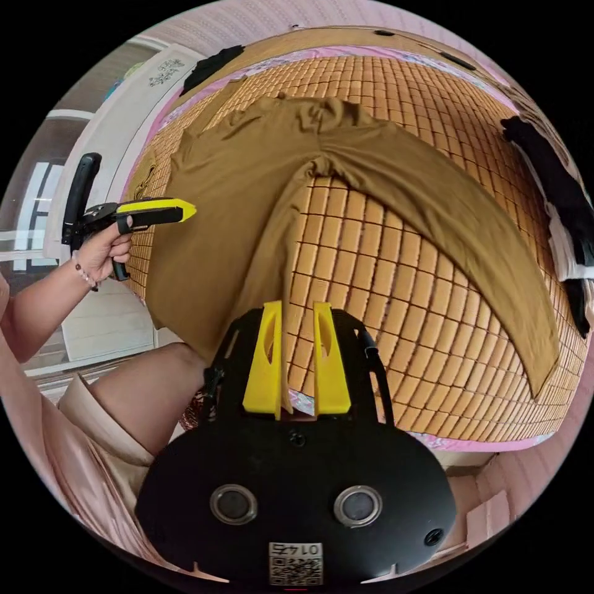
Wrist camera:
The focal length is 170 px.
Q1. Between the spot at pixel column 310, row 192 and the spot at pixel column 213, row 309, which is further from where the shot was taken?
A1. the spot at pixel column 213, row 309

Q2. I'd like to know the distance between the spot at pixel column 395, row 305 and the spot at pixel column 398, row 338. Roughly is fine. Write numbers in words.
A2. four centimetres

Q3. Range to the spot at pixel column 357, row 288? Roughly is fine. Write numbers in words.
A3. nineteen centimetres

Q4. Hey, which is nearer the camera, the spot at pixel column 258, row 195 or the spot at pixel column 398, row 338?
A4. the spot at pixel column 398, row 338

